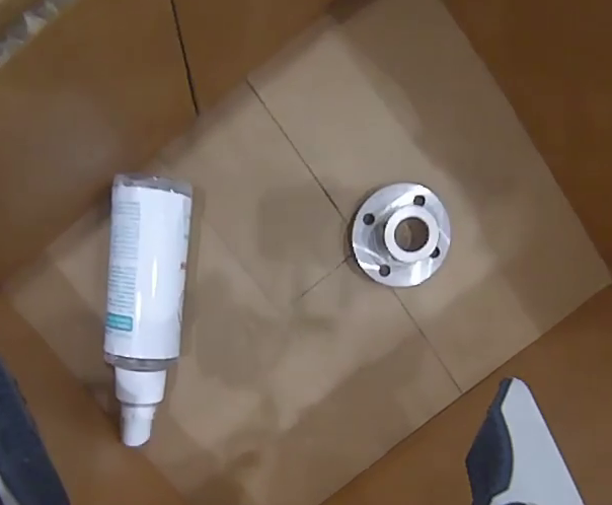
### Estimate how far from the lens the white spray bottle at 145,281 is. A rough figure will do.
23 cm

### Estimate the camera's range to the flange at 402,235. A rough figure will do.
29 cm

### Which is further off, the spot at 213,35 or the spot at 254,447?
the spot at 254,447

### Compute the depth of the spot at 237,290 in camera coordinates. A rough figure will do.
28 cm

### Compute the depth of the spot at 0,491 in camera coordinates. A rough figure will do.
7 cm

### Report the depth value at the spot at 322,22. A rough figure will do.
29 cm

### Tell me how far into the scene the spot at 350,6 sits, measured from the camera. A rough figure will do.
29 cm

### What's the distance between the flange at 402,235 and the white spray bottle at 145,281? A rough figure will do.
14 cm

